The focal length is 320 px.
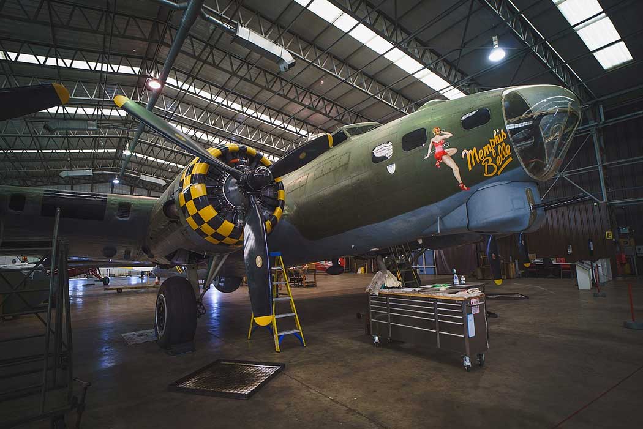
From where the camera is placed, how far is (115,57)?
54.7 ft

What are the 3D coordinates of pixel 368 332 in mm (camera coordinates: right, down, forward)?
(932, 2338, 6332)

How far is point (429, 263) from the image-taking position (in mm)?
27297

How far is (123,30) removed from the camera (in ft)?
47.9

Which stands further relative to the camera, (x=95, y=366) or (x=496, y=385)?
(x=95, y=366)

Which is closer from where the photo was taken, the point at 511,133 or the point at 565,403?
the point at 565,403

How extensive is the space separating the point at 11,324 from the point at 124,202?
7.66 m

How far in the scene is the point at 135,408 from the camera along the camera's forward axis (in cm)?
348

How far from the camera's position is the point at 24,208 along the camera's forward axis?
19.5ft

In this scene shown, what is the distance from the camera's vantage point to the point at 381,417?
3045 millimetres

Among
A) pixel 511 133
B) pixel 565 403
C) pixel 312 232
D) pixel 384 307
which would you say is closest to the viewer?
pixel 565 403

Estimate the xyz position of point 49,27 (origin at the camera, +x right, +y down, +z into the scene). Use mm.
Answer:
(-11576, -7961, 13570)

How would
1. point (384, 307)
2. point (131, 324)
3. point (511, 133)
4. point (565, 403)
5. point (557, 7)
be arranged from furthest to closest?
point (557, 7), point (131, 324), point (384, 307), point (511, 133), point (565, 403)

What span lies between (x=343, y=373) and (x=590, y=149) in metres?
26.5

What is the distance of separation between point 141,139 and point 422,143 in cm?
2897

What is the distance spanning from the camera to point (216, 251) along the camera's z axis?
5359mm

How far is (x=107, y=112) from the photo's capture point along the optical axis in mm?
22906

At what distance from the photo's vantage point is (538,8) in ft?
41.2

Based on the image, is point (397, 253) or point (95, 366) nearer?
point (95, 366)

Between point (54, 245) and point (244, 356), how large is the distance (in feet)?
10.5

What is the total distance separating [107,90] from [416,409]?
23.6 meters

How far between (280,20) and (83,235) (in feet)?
38.3

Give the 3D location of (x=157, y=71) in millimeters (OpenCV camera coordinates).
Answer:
(-8835, -7728, 17172)
